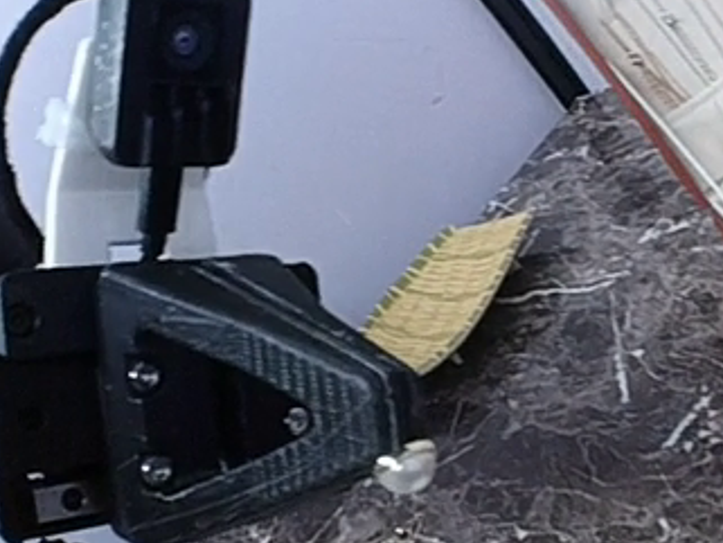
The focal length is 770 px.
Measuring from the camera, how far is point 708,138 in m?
0.433

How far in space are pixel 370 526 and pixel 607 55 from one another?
1.169 ft

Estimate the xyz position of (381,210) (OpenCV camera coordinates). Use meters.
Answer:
(0.022, -0.067, 0.848)

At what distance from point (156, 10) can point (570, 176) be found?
2.053 feet

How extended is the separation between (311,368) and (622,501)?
317mm

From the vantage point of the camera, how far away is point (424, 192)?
2.852ft

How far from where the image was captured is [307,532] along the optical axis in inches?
23.18

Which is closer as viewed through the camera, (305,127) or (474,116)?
(305,127)

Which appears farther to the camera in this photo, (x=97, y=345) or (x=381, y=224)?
(x=381, y=224)

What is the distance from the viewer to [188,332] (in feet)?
0.503

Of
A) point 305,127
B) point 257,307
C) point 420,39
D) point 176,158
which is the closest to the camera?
point 257,307

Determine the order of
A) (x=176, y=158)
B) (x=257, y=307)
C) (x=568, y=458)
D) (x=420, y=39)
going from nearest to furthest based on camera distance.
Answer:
(x=257, y=307) → (x=176, y=158) → (x=568, y=458) → (x=420, y=39)

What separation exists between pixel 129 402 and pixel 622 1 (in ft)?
1.270

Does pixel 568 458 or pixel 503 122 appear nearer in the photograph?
pixel 568 458

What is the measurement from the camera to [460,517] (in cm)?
48.0

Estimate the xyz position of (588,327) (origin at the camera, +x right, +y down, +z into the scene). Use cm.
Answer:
(16.2, 4.1, 53.6)

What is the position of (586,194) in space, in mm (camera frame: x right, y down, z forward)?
(209, -69, 695)

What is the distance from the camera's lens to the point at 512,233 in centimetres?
67.6

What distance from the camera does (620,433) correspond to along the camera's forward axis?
0.435m

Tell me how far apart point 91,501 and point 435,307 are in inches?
20.66

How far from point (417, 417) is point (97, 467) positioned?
0.092 m

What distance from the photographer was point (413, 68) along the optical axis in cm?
85.9

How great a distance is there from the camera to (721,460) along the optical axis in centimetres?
36.2
